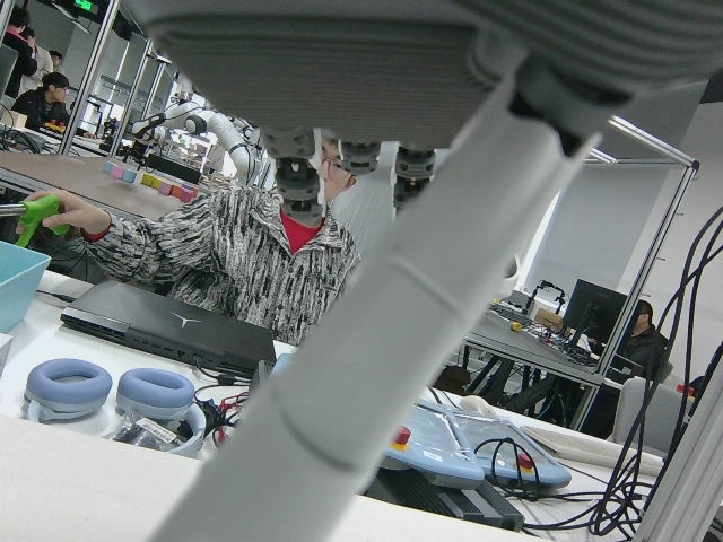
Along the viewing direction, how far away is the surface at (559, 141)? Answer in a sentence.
In this image, the depth of the surface at (559, 141) is roughly 7.3 centimeters.
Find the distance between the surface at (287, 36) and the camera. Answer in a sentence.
Relative to the camera, the surface at (287, 36) sits at a depth of 8.4 centimeters.
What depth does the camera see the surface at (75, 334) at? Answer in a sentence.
The range from the camera to the surface at (75, 334) is 83.2 centimeters.
